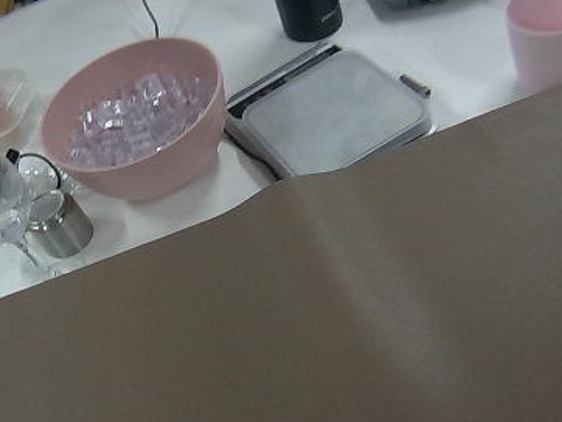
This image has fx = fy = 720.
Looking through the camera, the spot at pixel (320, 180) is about fifty-six centimetres away.
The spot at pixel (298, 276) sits fifty-one centimetres from the camera.
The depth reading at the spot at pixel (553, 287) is forty-six centimetres.
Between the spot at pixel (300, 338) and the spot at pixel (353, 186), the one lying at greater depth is the spot at pixel (353, 186).
